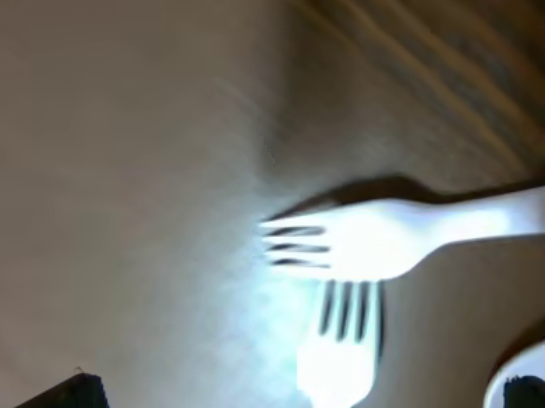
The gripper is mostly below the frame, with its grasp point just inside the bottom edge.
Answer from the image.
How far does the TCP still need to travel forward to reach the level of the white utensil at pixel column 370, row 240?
5.7 centimetres
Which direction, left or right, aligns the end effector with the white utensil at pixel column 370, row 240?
right
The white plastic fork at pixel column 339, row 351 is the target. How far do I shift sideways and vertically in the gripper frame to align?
1.5 centimetres to the right; 3.3 centimetres down
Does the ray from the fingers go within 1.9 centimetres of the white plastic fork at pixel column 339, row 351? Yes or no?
no
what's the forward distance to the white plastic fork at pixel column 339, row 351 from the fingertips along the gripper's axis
5.6 centimetres
